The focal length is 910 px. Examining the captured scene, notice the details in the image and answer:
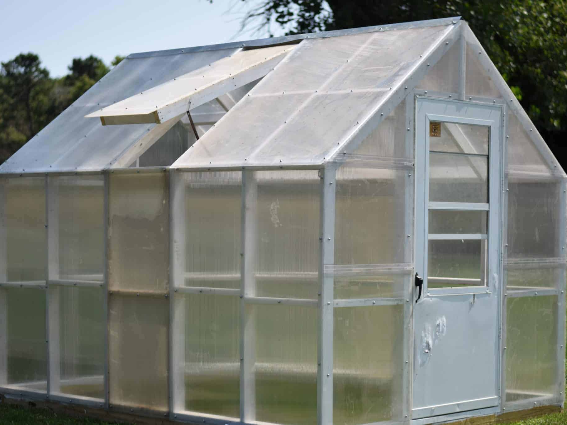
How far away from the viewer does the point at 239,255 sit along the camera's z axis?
21.6ft

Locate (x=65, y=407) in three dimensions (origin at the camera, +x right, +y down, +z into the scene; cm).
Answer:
(-187, 167, 782)

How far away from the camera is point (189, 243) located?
6926 millimetres

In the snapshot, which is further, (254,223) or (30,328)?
(30,328)

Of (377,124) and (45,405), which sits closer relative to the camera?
(377,124)

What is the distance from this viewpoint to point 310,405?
6233mm

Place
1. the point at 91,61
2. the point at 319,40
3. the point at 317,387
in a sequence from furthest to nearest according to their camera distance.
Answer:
the point at 91,61 > the point at 319,40 > the point at 317,387

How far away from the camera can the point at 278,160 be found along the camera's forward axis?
6387mm

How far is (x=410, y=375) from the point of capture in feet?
21.9

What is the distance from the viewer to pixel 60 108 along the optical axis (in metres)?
43.0

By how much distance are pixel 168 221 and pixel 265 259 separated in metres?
1.02

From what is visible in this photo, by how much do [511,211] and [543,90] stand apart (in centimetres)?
947

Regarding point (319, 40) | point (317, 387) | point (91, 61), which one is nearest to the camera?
point (317, 387)

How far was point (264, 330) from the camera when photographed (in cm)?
647

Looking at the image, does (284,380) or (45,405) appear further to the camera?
(45,405)

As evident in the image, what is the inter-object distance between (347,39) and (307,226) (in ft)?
7.35

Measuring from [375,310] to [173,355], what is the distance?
1.63 m

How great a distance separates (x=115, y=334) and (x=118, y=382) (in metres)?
0.39

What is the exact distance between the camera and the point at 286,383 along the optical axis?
6352mm

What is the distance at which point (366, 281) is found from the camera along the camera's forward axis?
6.39 metres

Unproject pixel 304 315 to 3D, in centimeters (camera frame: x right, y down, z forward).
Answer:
(14, 71, 626)

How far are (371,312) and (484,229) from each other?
1.50m

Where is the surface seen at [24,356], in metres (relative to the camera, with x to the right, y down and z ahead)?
(-2.34, 1.30, 8.24)
